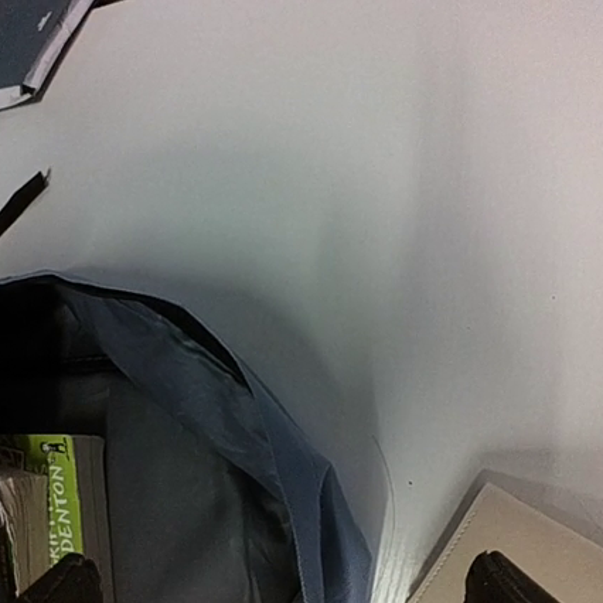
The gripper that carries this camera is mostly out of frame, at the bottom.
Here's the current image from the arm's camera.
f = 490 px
Is the gap between the fingertips and the thin black strap smaller than 50 cm?
a) No
b) Yes
b)
Does the book located at 44,486 lie left or right of the jaws?
a) right
b) left
b)
Compared with the jaws, is the bag located at 242,559 on the left or the right?
a) right
b) left
b)
Along the approach vector, what's the offset from the TCP to the bag located at 242,559?
a) 8.6 cm
b) 12.6 cm
c) 18.4 cm
d) 26.9 cm
a)
